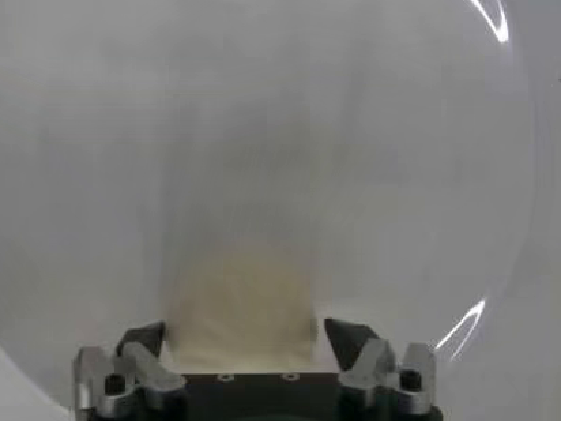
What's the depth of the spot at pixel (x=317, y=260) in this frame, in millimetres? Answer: 251 mm
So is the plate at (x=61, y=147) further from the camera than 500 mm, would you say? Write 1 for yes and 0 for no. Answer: 0
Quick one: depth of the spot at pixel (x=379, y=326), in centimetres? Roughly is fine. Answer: 27 cm
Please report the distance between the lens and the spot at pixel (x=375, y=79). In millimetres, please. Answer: 259 mm
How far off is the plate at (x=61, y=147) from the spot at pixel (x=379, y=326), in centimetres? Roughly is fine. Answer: 20 cm
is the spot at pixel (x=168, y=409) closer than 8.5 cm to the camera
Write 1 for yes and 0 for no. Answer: 0
